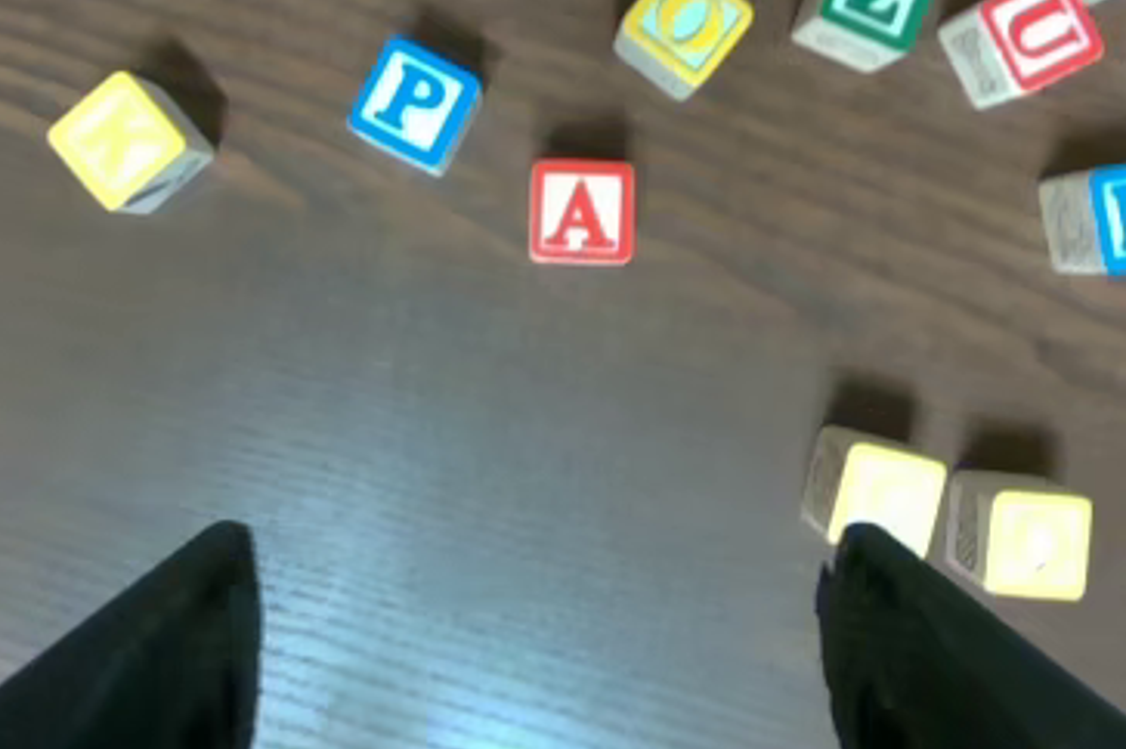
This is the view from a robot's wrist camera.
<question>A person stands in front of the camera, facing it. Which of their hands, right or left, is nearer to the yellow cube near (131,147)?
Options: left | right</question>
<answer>right</answer>
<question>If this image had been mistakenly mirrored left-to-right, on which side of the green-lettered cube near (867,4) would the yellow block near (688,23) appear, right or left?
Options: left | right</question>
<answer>right</answer>
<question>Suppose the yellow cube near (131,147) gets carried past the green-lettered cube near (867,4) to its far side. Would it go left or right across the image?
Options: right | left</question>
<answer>right</answer>
